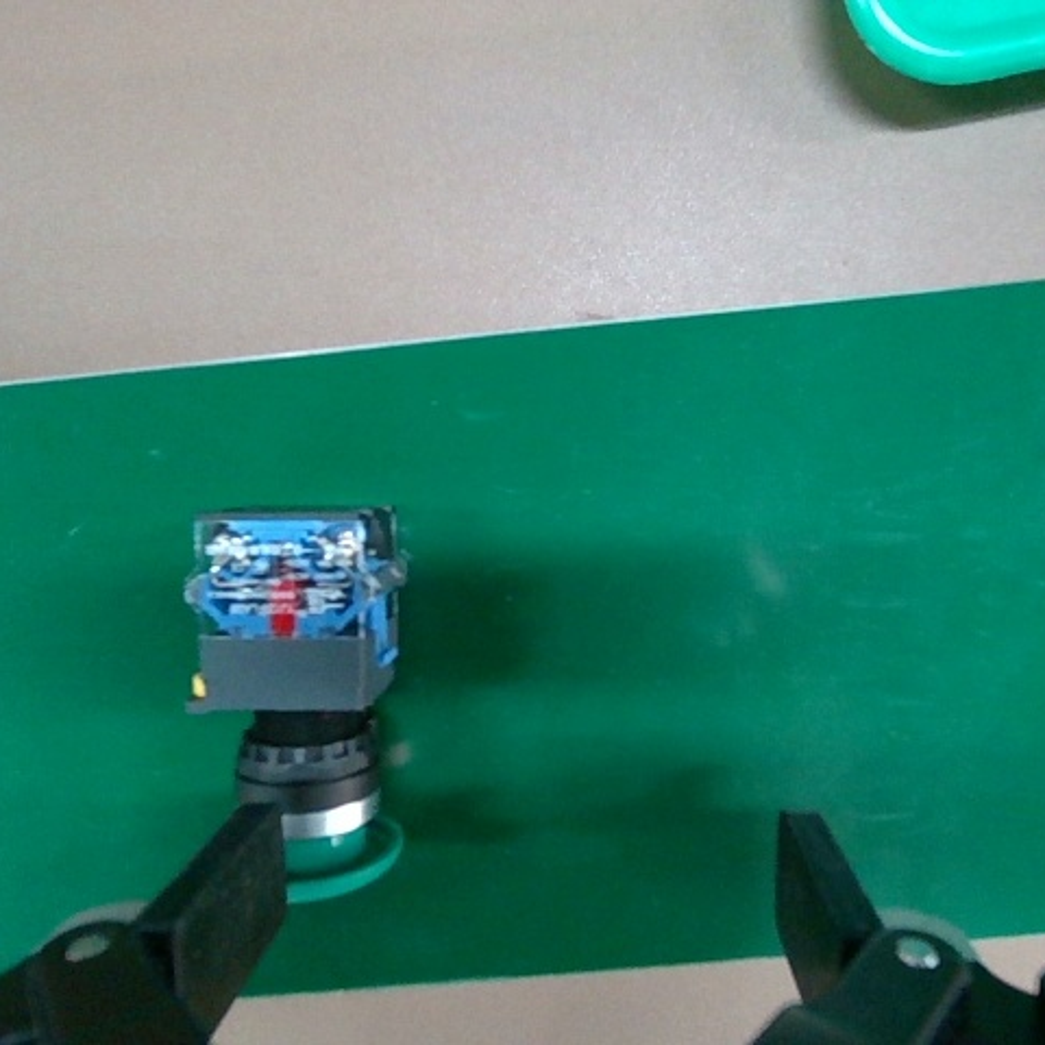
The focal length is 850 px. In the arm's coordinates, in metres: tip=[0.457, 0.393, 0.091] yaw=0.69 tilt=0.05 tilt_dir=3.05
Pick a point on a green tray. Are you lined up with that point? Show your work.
Green tray: pixel (943, 42)
Spot straight below the gripper: (548, 784)
Gap right in the image ≈ 0.103 m
Gap up in the image ≈ 0.180 m
Image right, in the arm's axes = (cos(yaw), sin(yaw)) = (cos(0.69), sin(0.69)) = (0.771, 0.637)
Image up, in the arm's axes = (-sin(yaw), cos(yaw)) = (-0.637, 0.771)
Move = gap right × image right + gap up × image up = 0.103 × (0.771, 0.637) + 0.180 × (-0.637, 0.771) = (-0.035, 0.204) m
Goal = tip + move = (0.457, 0.393) + (-0.035, 0.204) = (0.422, 0.597) m
Distance to move = √((-0.035)² + 0.204²) = 0.207 m
Lined up (within 0.02 m)? 0.207 ≥ 0.02, so no
